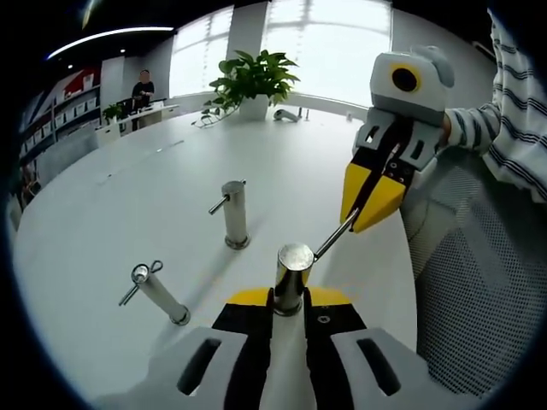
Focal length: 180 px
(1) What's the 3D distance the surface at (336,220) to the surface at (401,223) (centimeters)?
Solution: about 11.2 cm
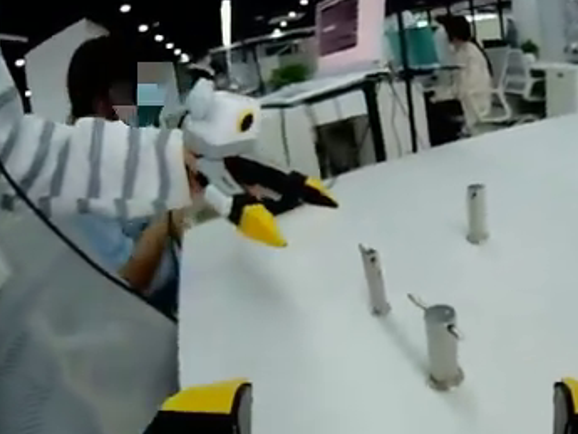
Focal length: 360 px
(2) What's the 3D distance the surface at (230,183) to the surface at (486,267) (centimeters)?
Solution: about 26.6 cm
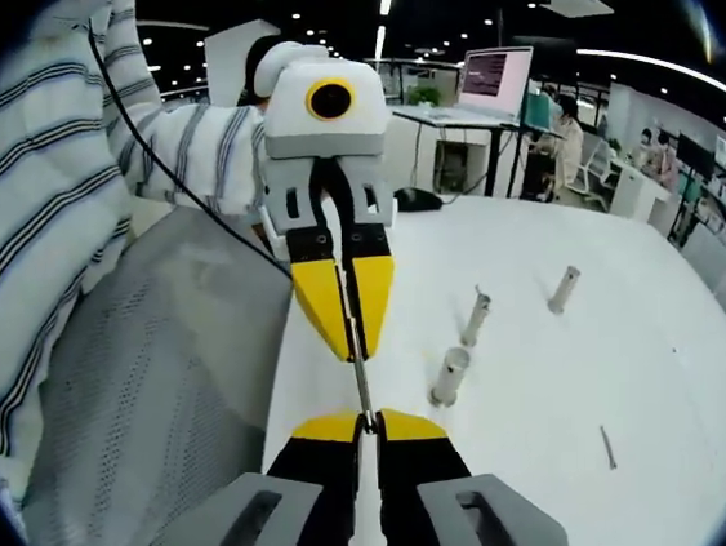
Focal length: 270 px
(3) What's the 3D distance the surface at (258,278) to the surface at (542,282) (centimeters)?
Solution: about 38.7 cm
